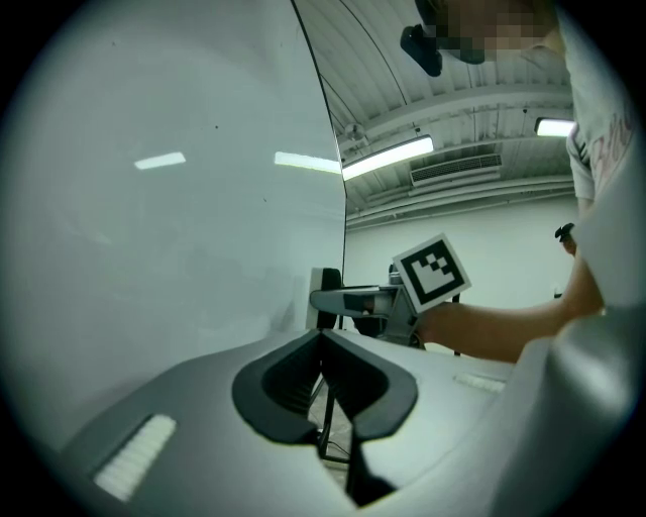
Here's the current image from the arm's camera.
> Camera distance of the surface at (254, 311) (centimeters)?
13.2 cm.
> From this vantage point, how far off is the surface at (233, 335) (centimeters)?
10.4 cm.
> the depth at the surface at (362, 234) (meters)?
2.786 m.
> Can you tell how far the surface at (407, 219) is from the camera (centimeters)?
226.0 cm.
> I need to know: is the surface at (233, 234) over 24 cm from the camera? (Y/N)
N.
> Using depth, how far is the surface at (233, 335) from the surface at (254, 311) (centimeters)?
3.1 cm.
